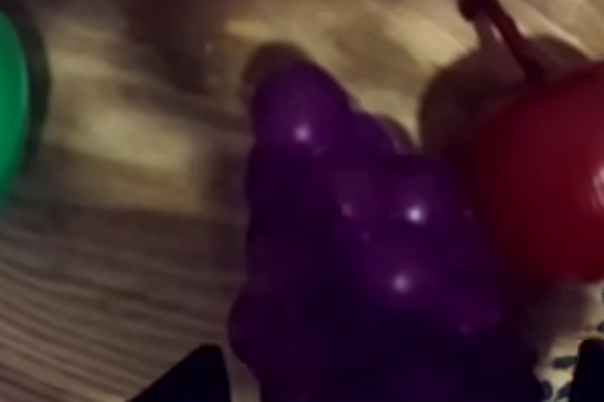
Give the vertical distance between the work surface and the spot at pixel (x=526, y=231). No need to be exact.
about 4 cm

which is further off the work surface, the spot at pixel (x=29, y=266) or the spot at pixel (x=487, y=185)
the spot at pixel (x=487, y=185)

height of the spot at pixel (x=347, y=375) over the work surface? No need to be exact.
about 5 cm

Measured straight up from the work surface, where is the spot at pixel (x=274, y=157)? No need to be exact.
about 3 cm

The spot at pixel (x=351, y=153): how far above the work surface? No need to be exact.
about 4 cm

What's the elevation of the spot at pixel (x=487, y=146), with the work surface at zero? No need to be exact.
about 4 cm

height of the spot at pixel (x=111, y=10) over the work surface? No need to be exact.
about 0 cm

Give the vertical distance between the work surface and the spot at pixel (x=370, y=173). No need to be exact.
about 4 cm

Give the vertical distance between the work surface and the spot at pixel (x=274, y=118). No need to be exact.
about 3 cm

